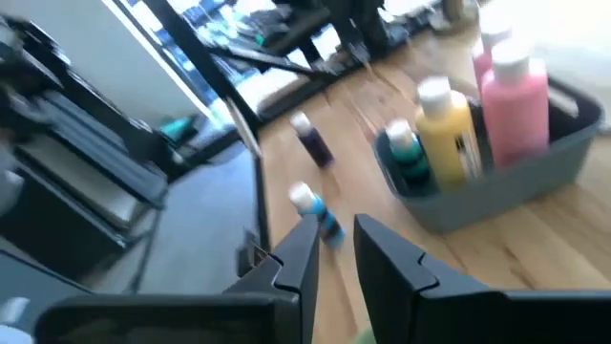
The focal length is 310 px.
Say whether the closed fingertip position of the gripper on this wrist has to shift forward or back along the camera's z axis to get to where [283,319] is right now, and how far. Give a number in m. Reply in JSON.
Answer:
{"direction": "back", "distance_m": 0.070}

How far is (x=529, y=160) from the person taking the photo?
0.922 ft

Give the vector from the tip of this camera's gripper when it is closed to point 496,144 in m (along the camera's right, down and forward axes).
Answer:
(0.178, -0.046, 0.203)

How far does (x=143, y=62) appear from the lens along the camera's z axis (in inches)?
127.51

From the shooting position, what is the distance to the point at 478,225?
343 millimetres

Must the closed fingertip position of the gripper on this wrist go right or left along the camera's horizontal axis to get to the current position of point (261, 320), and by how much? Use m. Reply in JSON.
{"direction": "left", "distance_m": 0.016}

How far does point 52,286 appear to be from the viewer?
1.744 meters

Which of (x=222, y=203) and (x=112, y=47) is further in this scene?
(x=112, y=47)

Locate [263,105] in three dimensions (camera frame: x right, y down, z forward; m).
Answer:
(-0.132, -0.180, 0.840)

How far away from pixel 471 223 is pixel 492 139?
95 mm

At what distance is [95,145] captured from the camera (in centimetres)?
251.0

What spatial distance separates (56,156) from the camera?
2379mm

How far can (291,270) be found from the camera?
0.215 ft

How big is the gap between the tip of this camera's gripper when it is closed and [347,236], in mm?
322

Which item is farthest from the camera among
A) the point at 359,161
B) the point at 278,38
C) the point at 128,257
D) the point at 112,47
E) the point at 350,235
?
the point at 112,47

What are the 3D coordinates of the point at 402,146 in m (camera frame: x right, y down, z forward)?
(0.106, -0.030, 0.361)

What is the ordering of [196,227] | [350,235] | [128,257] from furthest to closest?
1. [128,257]
2. [196,227]
3. [350,235]

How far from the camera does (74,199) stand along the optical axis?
2361 millimetres

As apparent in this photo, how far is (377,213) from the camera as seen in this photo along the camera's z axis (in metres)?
0.424

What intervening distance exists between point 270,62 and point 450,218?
0.525 meters

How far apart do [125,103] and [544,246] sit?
3923 mm

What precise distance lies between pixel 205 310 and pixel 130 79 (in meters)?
3.902

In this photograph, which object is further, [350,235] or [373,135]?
[373,135]

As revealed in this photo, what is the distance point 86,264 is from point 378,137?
294.5 centimetres

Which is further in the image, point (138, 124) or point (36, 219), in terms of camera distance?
point (36, 219)

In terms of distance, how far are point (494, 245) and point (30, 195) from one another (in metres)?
2.885

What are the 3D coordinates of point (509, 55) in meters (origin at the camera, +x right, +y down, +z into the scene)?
(0.163, -0.096, 0.253)
